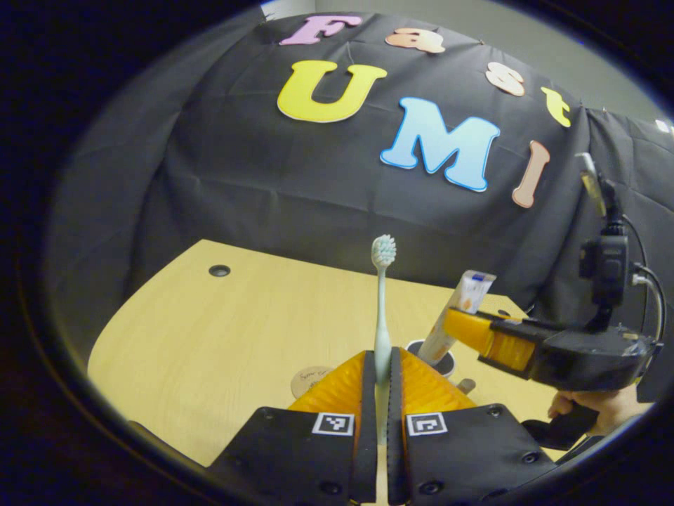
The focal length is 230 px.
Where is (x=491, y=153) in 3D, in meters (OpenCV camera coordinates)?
(0.528, -0.422, 0.593)

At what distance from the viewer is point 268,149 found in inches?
25.95

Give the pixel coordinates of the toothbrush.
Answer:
(382,302)

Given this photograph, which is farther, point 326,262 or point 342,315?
point 326,262

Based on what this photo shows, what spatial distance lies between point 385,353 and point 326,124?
0.742 m

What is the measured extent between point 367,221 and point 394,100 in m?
0.495

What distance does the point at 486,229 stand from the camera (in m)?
0.702

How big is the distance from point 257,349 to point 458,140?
87.7 centimetres

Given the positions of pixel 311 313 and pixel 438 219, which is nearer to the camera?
pixel 311 313

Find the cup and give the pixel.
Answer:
[432, 351]

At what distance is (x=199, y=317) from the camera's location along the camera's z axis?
381mm

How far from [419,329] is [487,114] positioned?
2.872ft

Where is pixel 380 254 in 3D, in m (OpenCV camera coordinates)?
(0.028, 0.001, 0.140)

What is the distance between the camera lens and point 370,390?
0.281ft

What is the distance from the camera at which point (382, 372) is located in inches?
4.50

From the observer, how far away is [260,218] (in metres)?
0.752

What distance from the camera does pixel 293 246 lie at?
0.789 meters

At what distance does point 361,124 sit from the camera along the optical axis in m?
0.616

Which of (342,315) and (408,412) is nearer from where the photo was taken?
(408,412)
